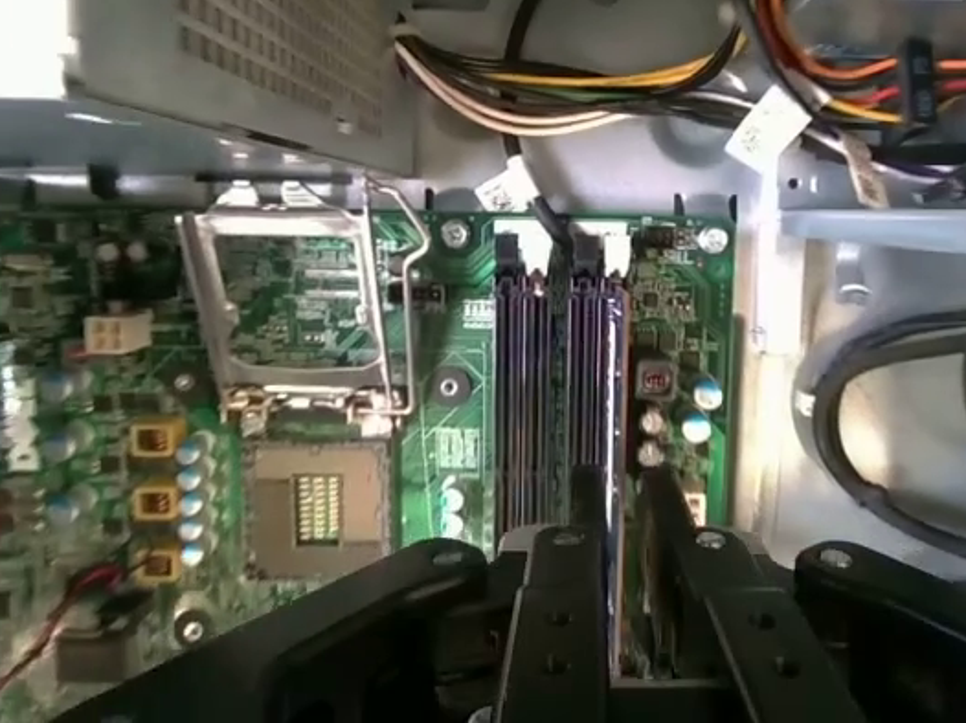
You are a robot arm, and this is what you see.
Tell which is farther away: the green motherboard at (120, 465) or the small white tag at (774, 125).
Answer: The green motherboard
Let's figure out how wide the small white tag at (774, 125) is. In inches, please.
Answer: 0.5 in
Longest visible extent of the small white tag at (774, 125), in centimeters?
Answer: 1.9 cm
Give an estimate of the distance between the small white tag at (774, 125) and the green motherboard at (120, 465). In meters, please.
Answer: 0.202 m
